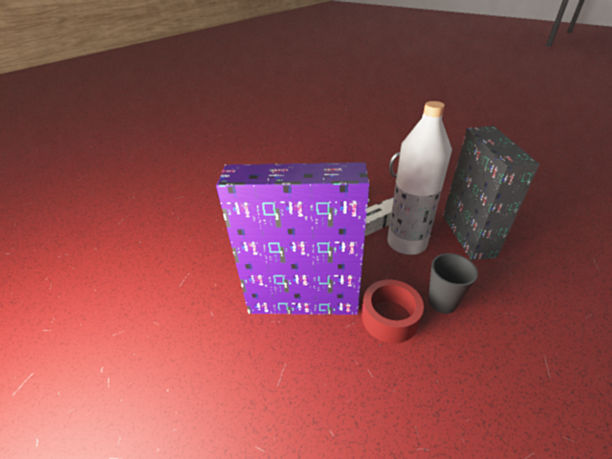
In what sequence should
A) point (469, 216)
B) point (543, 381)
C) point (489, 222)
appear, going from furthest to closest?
1. point (469, 216)
2. point (489, 222)
3. point (543, 381)

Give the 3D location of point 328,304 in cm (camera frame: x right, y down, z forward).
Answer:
(4.0, 13.5, 62.3)

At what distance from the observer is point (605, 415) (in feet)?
1.618

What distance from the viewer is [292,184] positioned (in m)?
0.458

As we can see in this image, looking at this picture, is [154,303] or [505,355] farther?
[154,303]

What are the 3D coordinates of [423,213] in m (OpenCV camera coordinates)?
(0.229, -0.031, 0.677)

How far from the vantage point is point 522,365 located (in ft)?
1.815

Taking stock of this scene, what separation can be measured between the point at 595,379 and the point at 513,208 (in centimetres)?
29.7

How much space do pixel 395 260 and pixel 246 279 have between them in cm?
33.0

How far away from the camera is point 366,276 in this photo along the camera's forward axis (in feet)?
2.322

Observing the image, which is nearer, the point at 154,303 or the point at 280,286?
the point at 280,286

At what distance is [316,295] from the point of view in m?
0.606

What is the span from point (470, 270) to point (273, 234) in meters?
0.351

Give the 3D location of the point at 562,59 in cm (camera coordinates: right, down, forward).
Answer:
(127.7, -84.4, 172.0)

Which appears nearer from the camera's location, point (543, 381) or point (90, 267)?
point (543, 381)

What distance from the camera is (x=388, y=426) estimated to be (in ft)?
1.624

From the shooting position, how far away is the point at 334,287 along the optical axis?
1.938ft

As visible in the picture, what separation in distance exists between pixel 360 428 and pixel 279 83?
1.511m

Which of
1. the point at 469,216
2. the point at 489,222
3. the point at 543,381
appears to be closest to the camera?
the point at 543,381

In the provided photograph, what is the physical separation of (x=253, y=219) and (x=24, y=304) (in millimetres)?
549

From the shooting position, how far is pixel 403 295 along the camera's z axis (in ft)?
2.076

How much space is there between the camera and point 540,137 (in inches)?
44.29

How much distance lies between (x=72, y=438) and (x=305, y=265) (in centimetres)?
42.1
